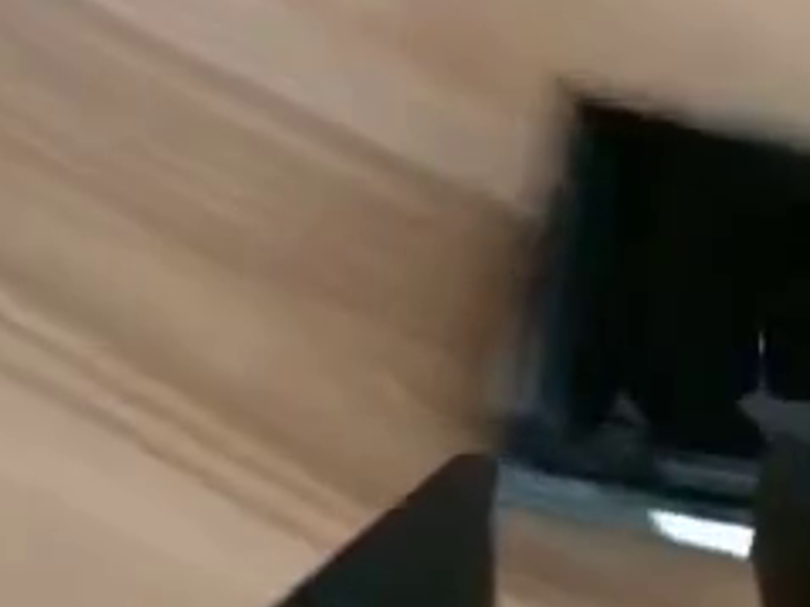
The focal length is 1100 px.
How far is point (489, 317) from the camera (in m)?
0.175
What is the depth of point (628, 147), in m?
0.169
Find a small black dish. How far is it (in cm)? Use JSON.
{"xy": [743, 256], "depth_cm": 17.1}
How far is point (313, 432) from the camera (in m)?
0.178
